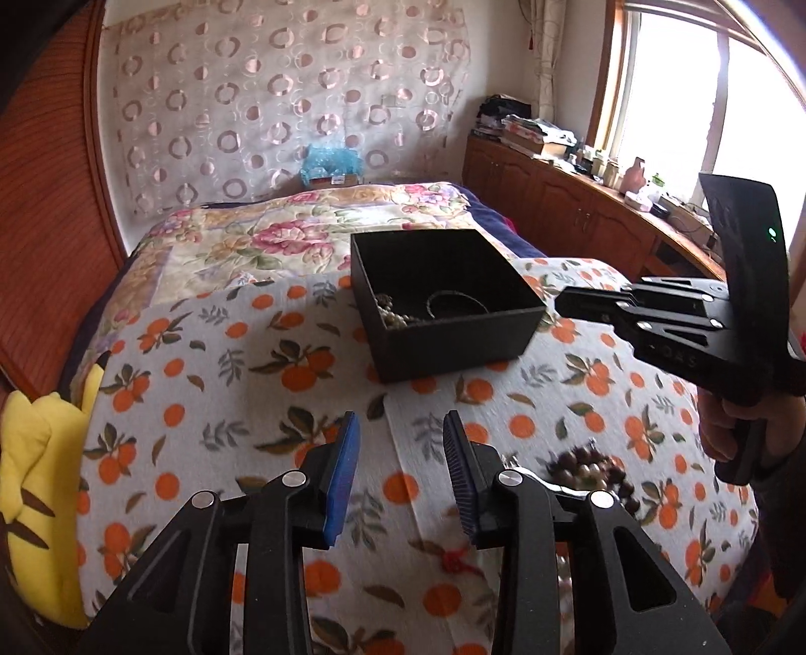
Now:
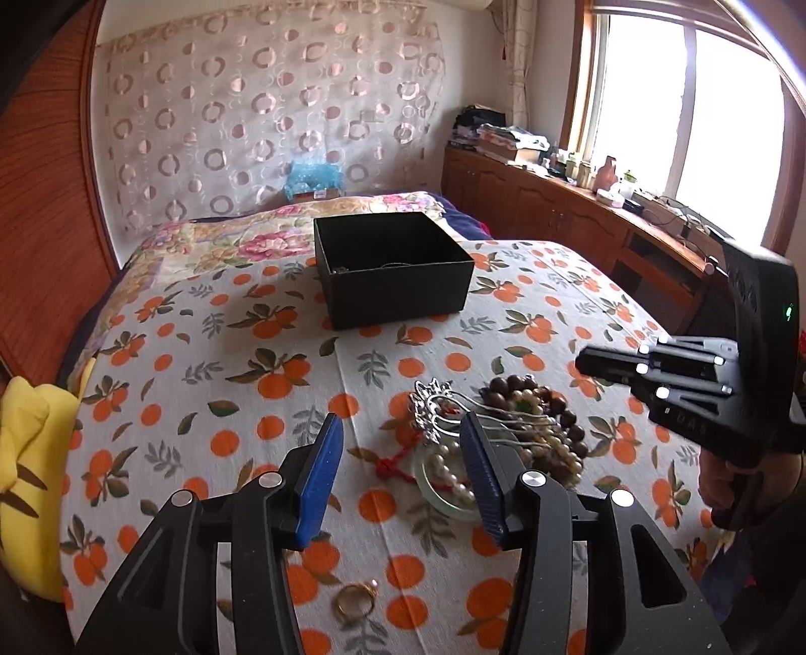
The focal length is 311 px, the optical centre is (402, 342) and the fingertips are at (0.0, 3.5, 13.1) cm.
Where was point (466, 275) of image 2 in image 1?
[534, 322]
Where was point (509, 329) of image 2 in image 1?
[569, 379]
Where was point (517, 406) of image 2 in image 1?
[582, 483]
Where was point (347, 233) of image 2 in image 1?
[391, 253]
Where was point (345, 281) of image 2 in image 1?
[405, 335]
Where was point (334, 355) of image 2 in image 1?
[385, 419]
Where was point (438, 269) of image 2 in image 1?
[508, 319]
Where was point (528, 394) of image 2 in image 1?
[595, 470]
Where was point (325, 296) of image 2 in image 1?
[367, 334]
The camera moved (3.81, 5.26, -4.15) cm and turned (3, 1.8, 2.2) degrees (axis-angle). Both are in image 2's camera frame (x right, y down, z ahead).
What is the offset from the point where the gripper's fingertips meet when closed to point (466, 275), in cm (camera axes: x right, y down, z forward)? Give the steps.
In image 1: (534, 322)
Lens distortion: small
With the camera's turn undone = (534, 322) rotated by (-3, -1.8, -2.2) degrees = (522, 334)
Disparity in y = 334 - 275 = 59 px
Pixels from centre = 334 - 342 = -8 px
Depth = (focal length × move down - pixels from centre × move ahead) / disparity = (311 × 5.26 - (-8) × (-4.15)) / 59 = (1635.86 - 33.2) / 59 = 1602.66 / 59 = 27.2 cm
Right of the camera ≈ 5.8 cm
Down from the camera ≈ -6.1 cm
Offset = (right, down, depth) - fingertips = (5.8, -6.1, 27.2) - (0.0, 3.5, 13.1) = (5.8, -9.6, 14.1) cm
Between the fingers? no
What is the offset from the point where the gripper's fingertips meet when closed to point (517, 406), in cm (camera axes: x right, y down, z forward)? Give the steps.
In image 1: (582, 483)
Lens distortion: too large to triangulate
Depth ≈ 20.9 cm
Right of the camera ≈ 8.2 cm
Down from the camera ≈ 4.6 cm
Offset = (right, down, depth) - fingertips = (8.2, 4.6, 20.9) - (0.0, 3.5, 13.1) = (8.2, 1.1, 7.8) cm
Between the fingers? no
